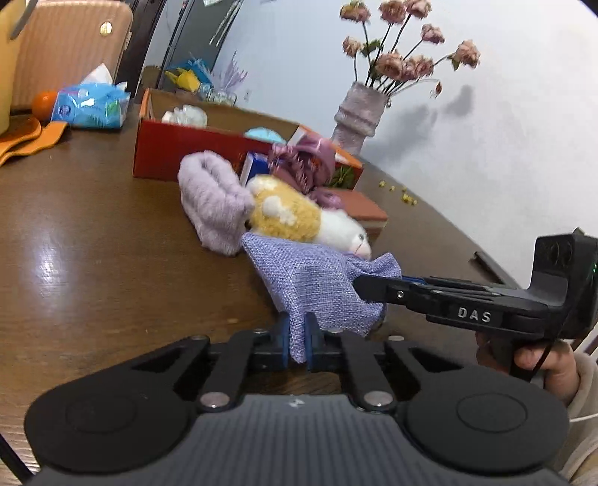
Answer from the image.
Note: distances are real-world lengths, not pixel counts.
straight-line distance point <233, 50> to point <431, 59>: 222.8 cm
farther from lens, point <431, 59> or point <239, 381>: point <431, 59>
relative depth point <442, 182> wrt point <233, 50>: -131.4 cm
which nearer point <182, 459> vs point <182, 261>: point <182, 459>
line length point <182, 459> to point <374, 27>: 140.3 cm
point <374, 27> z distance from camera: 91.9 cm
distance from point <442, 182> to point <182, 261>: 83.4 cm
